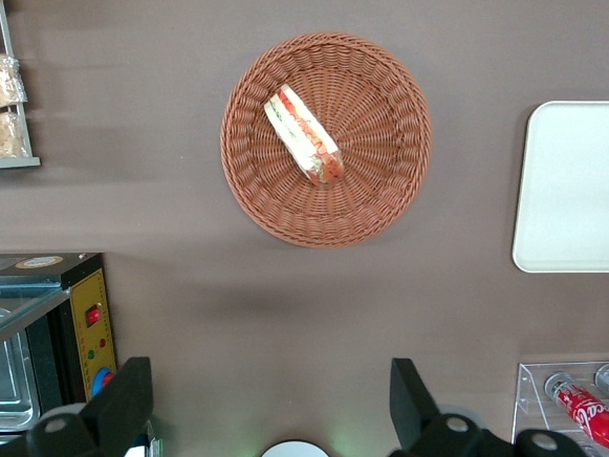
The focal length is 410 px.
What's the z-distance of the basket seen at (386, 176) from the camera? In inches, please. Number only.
24.2
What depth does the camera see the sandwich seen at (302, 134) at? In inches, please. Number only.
20.4
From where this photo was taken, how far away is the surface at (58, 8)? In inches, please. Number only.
22.9
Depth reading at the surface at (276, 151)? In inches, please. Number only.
24.1
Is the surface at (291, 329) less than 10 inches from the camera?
nope
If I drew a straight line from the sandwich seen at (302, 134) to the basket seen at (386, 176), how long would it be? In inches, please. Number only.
6.5
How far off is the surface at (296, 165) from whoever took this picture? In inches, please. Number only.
24.3
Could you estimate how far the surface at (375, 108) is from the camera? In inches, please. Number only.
23.4
